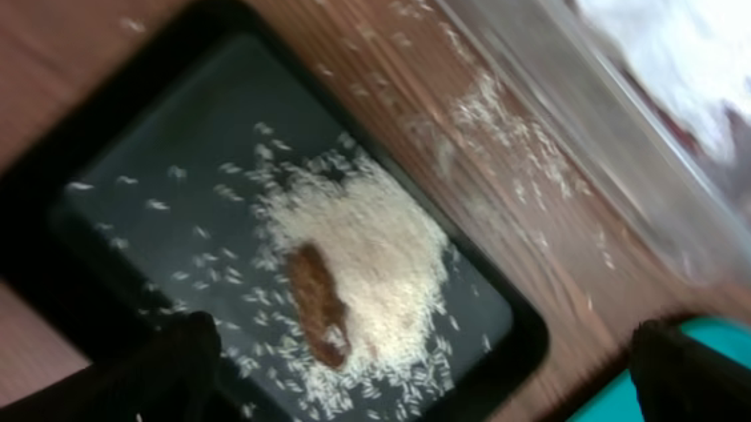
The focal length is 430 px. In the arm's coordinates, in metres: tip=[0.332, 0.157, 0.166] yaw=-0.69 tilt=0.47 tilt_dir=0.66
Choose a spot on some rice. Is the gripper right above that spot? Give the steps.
Rice: at (366, 242)
Spot straight below the gripper: (396, 238)
Offset right in the image ≈ -0.017 m
Offset up in the image ≈ -0.003 m
Image right, in the arm's axes = (cos(yaw), sin(yaw)) = (cos(-0.69), sin(-0.69)) = (0.771, -0.637)
Image up, in the arm's axes = (-sin(yaw), cos(yaw)) = (0.637, 0.771)
Move = offset right * image right + offset up * image up = -0.017 * (0.771, -0.637) + (-0.003) * (0.637, 0.771) = (-0.015, 0.009) m
New position = tip + move = (0.332, 0.157) + (-0.015, 0.009) = (0.317, 0.166) m
Distance to move = sqrt((-0.015)^2 + 0.009^2) = 0.017 m
Lined up (within 0.02 m)? 0.017 < 0.02, so yes
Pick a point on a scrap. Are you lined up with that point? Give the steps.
Scrap: at (320, 305)
Spot straight below the gripper: (396, 238)
Offset right in the image ≈ -0.046 m
Offset up in the image ≈ -0.040 m
Image right, in the arm's axes = (cos(yaw), sin(yaw)) = (cos(-0.69), sin(-0.69)) = (0.771, -0.637)
Image up, in the arm's axes = (-sin(yaw), cos(yaw)) = (0.637, 0.771)
Move = offset right * image right + offset up * image up = -0.046 * (0.771, -0.637) + (-0.040) * (0.637, 0.771) = (-0.061, -0.002) m
New position = tip + move = (0.332, 0.157) + (-0.061, -0.002) = (0.271, 0.155) m
Distance to move = sqrt((-0.061)^2 + (-0.002)^2) = 0.061 m
Lined up (within 0.02 m)? 0.061 >= 0.02, so no
